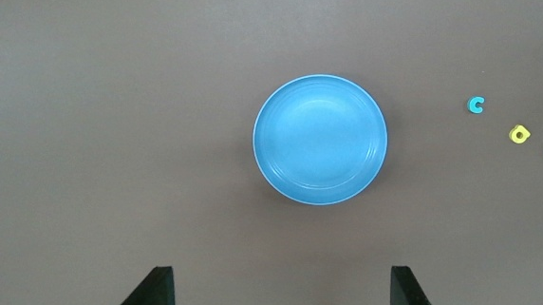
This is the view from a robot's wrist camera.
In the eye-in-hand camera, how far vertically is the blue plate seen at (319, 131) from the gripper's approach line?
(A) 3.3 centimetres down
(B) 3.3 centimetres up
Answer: (B) 3.3 centimetres up
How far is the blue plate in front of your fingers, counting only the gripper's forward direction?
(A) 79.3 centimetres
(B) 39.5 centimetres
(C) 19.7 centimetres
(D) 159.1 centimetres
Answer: (B) 39.5 centimetres
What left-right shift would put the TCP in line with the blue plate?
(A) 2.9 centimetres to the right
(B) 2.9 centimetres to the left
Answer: (A) 2.9 centimetres to the right
